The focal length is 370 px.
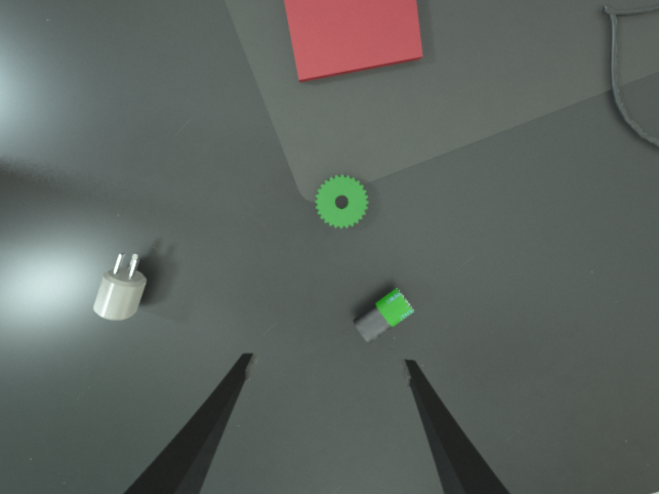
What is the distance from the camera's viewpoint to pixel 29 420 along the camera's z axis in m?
0.367

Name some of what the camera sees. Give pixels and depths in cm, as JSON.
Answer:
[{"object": "battery", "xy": [382, 316], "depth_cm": 32.4}, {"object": "plug", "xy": [120, 290], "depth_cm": 30.5}, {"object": "tile", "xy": [351, 24], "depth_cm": 29.3}, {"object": "gear", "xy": [353, 204], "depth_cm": 32.1}]

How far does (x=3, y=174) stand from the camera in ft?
1.052

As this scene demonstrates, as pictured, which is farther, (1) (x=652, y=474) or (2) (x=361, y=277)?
(1) (x=652, y=474)

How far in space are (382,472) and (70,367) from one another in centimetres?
32.9

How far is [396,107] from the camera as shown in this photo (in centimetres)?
31.3

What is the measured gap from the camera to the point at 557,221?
0.335m

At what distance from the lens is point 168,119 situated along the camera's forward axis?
31.4 cm

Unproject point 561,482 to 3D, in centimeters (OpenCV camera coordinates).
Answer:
(24.8, 25.2, 39.0)

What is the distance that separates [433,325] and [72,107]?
0.367m

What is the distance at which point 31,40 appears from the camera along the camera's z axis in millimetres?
301

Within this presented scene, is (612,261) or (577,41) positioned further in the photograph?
(612,261)

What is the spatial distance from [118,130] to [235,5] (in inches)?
5.48

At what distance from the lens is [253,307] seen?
34.7 centimetres

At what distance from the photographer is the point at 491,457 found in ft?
1.255

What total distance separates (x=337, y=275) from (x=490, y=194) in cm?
15.4

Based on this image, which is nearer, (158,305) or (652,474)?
(158,305)

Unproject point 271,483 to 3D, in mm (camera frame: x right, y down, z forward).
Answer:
(-61, 248, 385)
